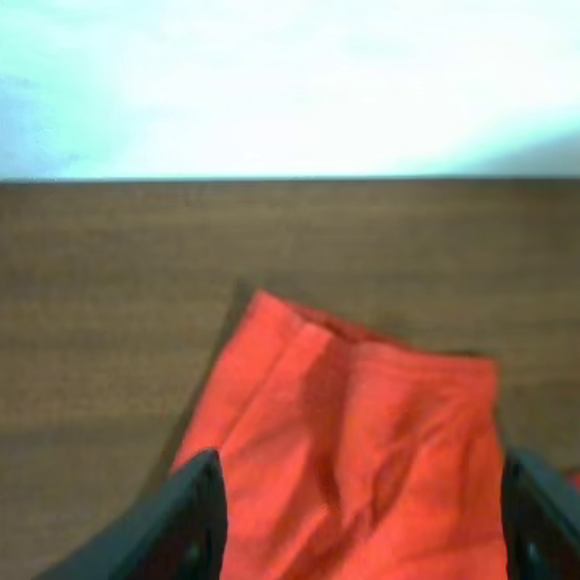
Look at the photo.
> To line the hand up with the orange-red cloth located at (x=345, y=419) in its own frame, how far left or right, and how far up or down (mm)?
You'd move 12mm left and 129mm down.
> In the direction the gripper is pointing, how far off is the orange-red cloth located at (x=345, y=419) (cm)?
That'd be 17cm.
